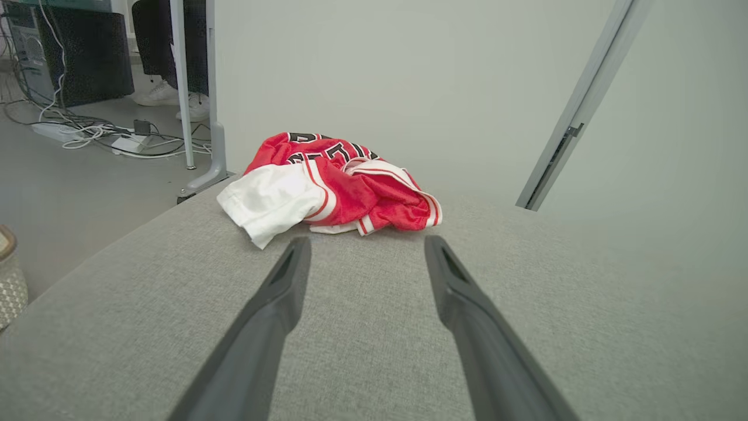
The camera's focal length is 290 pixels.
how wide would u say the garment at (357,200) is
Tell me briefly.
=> Roughly 8.1 inches.
